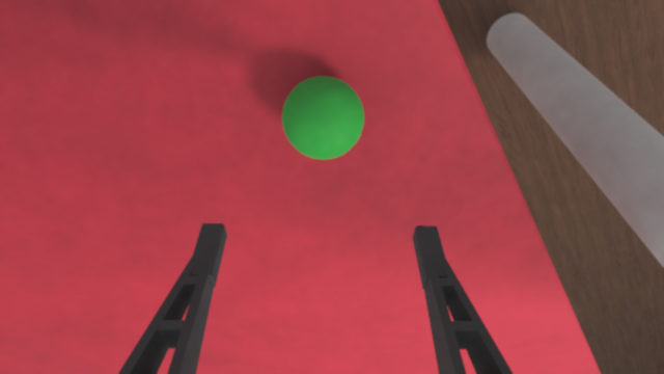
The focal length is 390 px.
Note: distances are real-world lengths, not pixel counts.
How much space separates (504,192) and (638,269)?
1.543 metres

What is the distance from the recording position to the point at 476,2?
2.558 ft

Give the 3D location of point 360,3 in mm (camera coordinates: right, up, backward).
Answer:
(14, 88, -186)

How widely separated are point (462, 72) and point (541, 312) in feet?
0.945

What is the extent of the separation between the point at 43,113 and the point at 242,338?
0.279 metres

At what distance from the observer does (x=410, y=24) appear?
0.193 meters

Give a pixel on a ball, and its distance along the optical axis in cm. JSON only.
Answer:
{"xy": [323, 117], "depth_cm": 18.2}

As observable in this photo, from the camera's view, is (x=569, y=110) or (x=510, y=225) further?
(x=569, y=110)

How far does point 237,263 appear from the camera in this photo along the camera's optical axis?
0.319m

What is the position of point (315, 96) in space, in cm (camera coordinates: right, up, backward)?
(-0.8, 4.3, -18.4)

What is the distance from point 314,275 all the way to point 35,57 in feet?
0.785

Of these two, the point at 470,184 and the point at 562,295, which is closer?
the point at 470,184

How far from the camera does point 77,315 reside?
0.366m

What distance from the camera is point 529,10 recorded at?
793 millimetres

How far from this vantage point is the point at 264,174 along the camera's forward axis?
0.839 ft

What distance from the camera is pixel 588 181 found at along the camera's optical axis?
1.114 metres

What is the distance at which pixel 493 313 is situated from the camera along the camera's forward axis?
1.256 ft

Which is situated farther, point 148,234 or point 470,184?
point 148,234
